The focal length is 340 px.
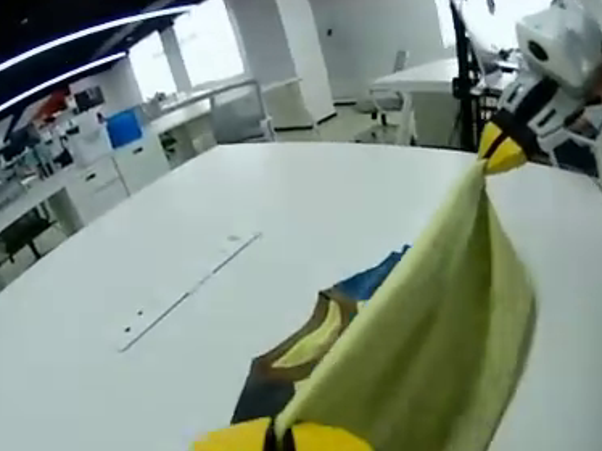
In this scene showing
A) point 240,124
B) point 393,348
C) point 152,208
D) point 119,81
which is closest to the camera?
point 393,348

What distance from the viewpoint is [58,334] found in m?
0.436

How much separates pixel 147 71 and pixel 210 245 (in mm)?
7425

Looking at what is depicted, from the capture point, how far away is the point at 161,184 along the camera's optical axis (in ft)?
3.272

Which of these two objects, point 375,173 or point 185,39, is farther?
point 185,39

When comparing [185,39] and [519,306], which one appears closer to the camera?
[519,306]

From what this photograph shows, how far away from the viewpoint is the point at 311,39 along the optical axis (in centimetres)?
434.5

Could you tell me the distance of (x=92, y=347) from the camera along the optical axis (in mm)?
396

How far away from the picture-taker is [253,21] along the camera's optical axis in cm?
410.3

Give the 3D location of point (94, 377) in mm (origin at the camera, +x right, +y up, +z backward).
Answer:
(-263, -186, -341)

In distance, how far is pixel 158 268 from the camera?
54.5 centimetres

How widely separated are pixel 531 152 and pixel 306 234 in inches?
14.04

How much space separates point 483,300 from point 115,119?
2.708 meters

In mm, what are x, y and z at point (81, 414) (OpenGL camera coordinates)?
(-258, -213, -290)

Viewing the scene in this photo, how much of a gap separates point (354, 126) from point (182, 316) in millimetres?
4172

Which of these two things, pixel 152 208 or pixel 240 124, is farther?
pixel 240 124

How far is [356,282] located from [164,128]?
2588 mm

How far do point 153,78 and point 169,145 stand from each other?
13.448 feet

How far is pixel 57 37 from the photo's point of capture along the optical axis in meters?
3.552

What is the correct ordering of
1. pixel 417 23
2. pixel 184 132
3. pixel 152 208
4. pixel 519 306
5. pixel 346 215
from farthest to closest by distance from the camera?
pixel 417 23, pixel 184 132, pixel 152 208, pixel 346 215, pixel 519 306

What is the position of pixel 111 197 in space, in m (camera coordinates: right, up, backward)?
(-1.314, 0.240, -2.125)

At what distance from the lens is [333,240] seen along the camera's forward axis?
0.502 metres

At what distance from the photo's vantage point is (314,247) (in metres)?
0.500
